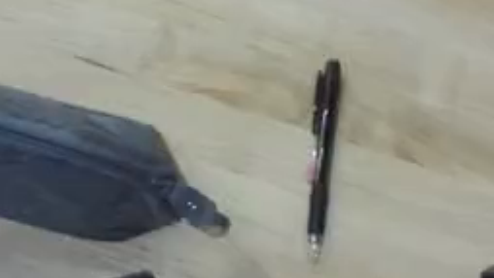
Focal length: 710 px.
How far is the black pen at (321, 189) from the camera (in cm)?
49.8
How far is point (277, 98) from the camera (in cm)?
49.5
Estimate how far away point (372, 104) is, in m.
0.497
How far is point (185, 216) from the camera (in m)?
0.456
